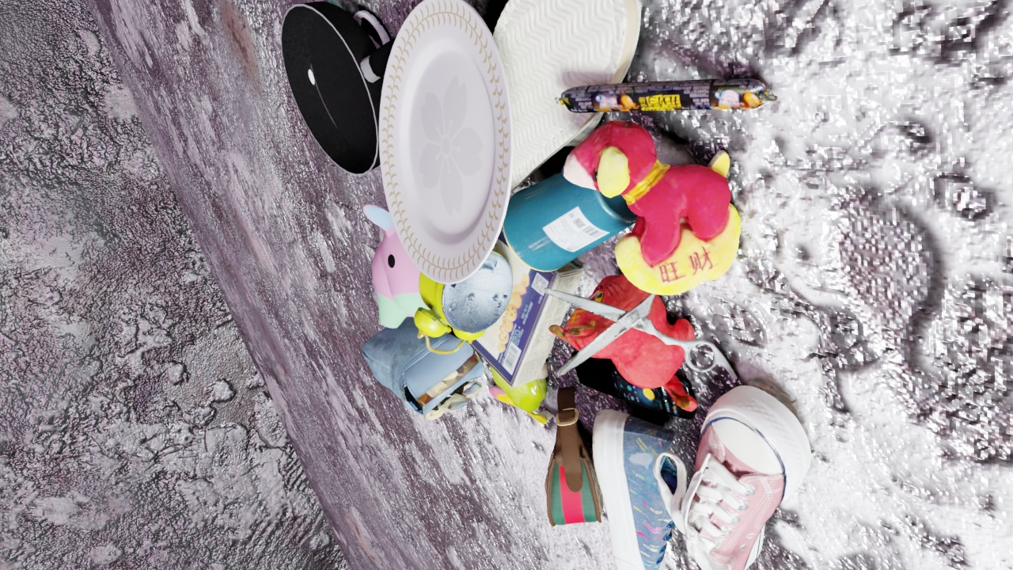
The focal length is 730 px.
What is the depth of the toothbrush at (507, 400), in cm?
93.0
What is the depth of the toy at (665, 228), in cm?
50.6
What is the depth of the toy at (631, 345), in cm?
61.2
